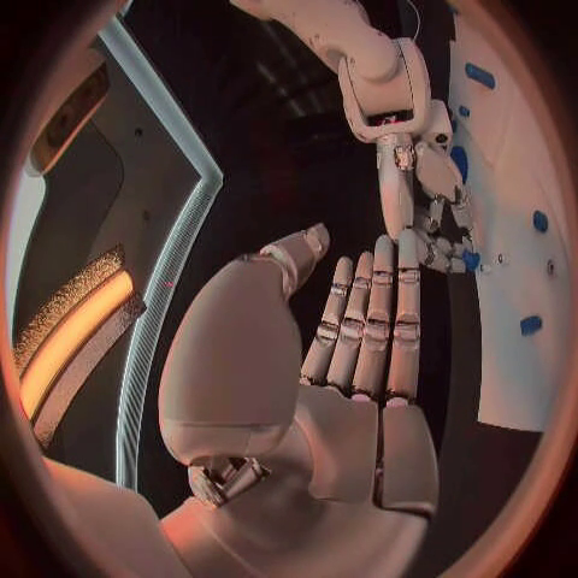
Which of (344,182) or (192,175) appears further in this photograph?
(192,175)

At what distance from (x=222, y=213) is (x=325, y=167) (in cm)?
90.4

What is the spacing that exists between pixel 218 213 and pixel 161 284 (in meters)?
0.72

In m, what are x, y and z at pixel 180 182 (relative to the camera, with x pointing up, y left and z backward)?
(0.771, 1.002, -1.159)

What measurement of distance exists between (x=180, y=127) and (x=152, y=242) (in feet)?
2.77

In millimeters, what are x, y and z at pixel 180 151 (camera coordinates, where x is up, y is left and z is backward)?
(992, 997, -1067)

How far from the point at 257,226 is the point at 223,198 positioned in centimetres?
65.7

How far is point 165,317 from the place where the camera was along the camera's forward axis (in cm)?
122.1

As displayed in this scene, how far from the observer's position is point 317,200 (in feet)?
2.95

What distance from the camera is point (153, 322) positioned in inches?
44.32

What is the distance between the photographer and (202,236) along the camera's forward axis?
1.33 metres

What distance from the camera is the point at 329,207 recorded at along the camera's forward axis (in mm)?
848

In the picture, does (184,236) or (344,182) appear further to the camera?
(184,236)

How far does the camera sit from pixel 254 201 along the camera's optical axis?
1.15 metres

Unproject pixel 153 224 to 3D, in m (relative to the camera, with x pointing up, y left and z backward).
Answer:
(0.427, 1.137, -1.030)

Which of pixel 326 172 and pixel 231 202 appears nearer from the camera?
pixel 326 172

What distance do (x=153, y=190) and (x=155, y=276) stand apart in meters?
0.58

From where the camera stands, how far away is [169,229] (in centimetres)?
117.3

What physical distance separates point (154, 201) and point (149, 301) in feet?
2.22

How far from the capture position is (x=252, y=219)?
1089mm

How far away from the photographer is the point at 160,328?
1186 millimetres
